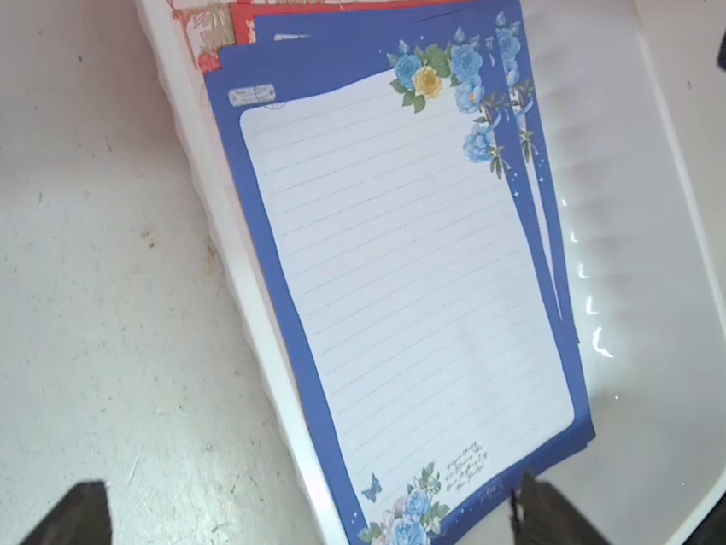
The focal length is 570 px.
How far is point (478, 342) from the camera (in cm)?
31.8
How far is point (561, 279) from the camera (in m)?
0.347
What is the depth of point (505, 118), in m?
0.341
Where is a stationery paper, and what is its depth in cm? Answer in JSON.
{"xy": [369, 130], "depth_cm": 30.1}
